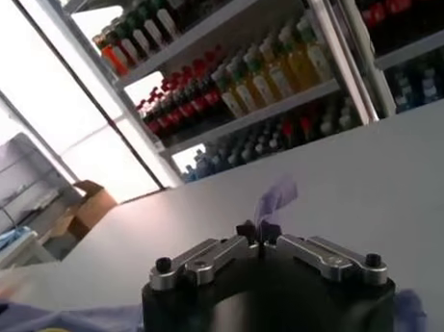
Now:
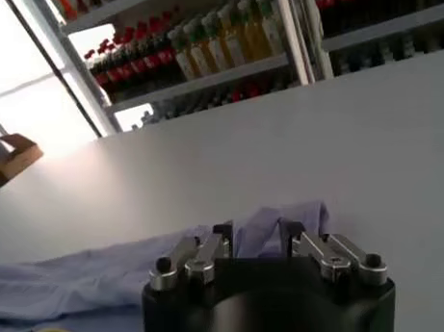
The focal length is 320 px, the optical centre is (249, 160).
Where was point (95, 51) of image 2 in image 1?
[146, 101]
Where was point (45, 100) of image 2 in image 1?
[108, 147]
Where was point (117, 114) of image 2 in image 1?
[171, 157]
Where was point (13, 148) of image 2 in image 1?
[84, 193]
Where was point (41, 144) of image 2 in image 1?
[107, 188]
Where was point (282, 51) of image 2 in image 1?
[332, 77]
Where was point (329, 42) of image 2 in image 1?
[383, 60]
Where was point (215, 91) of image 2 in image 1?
[264, 125]
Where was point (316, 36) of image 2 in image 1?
[367, 54]
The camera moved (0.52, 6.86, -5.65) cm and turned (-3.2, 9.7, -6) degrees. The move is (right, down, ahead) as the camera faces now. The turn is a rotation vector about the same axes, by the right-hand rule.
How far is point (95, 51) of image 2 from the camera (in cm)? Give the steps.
In image 1: (146, 101)
Lens distortion: small
With the camera's turn undone = (146, 101) rotated by (3.2, -9.7, 6) degrees = (89, 63)
Shift in y = 63 − 51 = 12 px
Pixels from centre = 63 − 160 = -97 px
Depth = (focal length × move down − pixels from centre × move ahead) ÷ shift = (320 × 6.86 − (-97) × (-5.65)) ÷ 12 = (2195.2 − 548.05) ÷ 12 = 1647.15 ÷ 12 = 137.3 cm
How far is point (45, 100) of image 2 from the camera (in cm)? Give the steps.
In image 1: (108, 147)
Lens distortion: small
With the camera's turn undone = (108, 147) rotated by (3.2, -9.7, 6) degrees = (40, 108)
Shift in y = 108 − 100 = 8 px, too small to triangulate
Depth by eye ≈ 246.3 cm
